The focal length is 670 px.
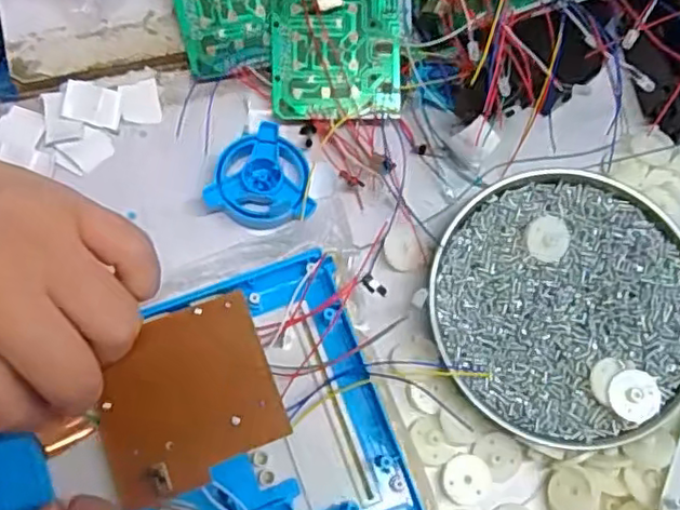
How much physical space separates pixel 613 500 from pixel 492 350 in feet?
0.293

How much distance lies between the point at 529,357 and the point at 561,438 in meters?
0.040

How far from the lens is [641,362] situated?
31.5cm

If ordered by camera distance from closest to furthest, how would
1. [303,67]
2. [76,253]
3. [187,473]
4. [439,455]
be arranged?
1. [76,253]
2. [187,473]
3. [439,455]
4. [303,67]

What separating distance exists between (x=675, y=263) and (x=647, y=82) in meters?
0.094

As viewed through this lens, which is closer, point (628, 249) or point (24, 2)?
point (628, 249)

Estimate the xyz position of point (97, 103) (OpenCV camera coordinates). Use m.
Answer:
(-0.128, -0.080, 0.363)

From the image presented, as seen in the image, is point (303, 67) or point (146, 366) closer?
point (146, 366)

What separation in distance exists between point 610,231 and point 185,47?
0.247m

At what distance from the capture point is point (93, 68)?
14.32 inches

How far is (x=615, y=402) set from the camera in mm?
302

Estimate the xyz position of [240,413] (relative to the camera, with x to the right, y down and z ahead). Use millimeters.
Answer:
(-42, 68, 285)

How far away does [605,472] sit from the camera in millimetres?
303

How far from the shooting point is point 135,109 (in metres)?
0.369

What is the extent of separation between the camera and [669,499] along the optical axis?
0.943 ft

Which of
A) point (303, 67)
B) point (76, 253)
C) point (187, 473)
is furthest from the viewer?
point (303, 67)

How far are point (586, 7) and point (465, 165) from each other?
98mm

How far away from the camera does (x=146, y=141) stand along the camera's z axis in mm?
366

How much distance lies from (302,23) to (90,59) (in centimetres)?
11.4

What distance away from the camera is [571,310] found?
33.3cm

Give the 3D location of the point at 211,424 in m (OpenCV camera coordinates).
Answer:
(-0.055, 0.072, 0.283)

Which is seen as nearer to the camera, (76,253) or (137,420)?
(76,253)

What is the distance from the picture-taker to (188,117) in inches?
14.73
